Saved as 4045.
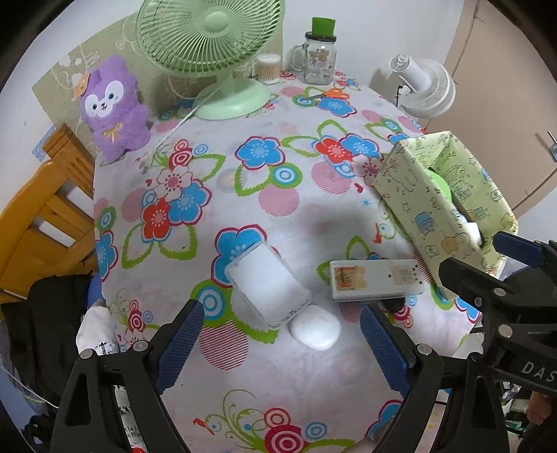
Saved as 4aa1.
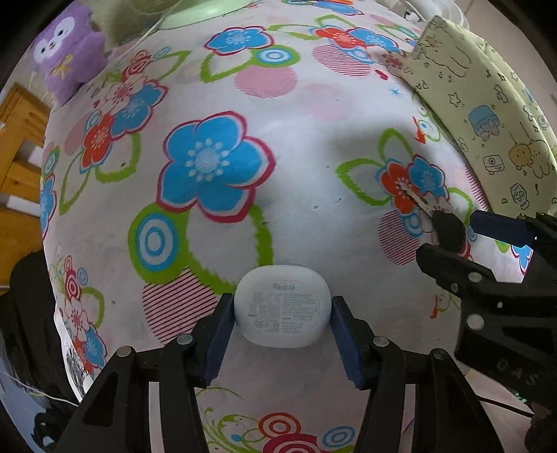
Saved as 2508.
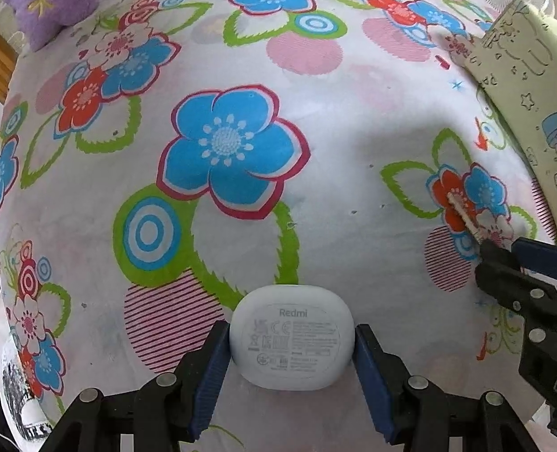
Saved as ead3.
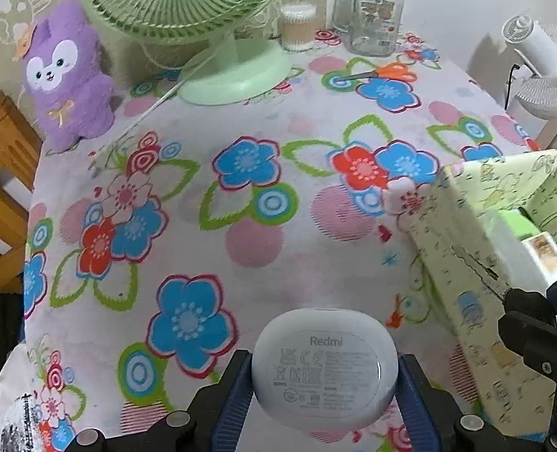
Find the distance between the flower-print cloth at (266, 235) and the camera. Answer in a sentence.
Looking through the camera, the flower-print cloth at (266, 235) is about 30.2 centimetres away.

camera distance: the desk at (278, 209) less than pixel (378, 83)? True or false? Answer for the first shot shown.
True

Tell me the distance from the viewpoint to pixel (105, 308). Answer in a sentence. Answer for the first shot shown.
The depth of pixel (105, 308) is 23.0 centimetres.

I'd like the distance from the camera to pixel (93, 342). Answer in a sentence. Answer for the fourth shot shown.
The distance between the lens and pixel (93, 342) is 26.4 centimetres.

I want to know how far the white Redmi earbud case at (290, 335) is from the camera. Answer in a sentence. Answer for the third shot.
In camera coordinates, the white Redmi earbud case at (290, 335) has a depth of 10.0 centimetres.

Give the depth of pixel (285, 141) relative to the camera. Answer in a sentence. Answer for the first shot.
In camera coordinates, pixel (285, 141) has a depth of 33.4 centimetres.

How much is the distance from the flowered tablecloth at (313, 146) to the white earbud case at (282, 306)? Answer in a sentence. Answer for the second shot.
The direct distance between the flowered tablecloth at (313, 146) and the white earbud case at (282, 306) works out to 10.8 centimetres.

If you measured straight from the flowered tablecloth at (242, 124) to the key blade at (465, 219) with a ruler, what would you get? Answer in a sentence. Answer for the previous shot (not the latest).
The flowered tablecloth at (242, 124) and the key blade at (465, 219) sit about 14.7 centimetres from each other.

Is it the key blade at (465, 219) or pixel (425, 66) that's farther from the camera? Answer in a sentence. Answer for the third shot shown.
Measured from the camera, the farther of the key blade at (465, 219) and pixel (425, 66) is pixel (425, 66).

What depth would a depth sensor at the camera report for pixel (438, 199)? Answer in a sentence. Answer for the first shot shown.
From the lens, pixel (438, 199) is about 18.6 centimetres away.

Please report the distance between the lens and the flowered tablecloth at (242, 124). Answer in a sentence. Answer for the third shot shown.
The photo places the flowered tablecloth at (242, 124) at a depth of 15.5 centimetres.

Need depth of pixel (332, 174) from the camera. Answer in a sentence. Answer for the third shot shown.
The camera sees pixel (332, 174) at a depth of 14.7 centimetres.

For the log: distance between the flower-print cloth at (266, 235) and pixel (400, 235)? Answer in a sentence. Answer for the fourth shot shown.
distance from the flower-print cloth at (266, 235) to pixel (400, 235) is roughly 12.6 centimetres

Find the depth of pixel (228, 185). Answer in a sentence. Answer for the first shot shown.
The range from the camera to pixel (228, 185) is 30.0 centimetres.

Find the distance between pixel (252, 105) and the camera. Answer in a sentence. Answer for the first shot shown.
The photo places pixel (252, 105) at a depth of 36.7 centimetres.

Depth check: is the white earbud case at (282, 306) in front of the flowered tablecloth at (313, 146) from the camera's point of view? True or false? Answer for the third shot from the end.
True

